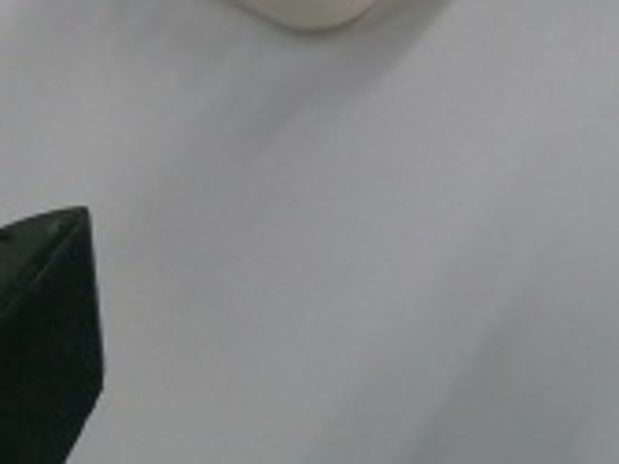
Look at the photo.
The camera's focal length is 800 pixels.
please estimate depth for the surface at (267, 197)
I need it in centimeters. I'd say 21.9 cm.
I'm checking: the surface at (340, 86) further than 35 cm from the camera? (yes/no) no
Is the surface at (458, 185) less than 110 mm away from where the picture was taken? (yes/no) no
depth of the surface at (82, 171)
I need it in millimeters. Its depth is about 241 mm.
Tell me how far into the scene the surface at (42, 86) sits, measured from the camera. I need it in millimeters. Looks like 262 mm.
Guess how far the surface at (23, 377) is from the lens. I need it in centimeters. I'd say 8.1 cm.
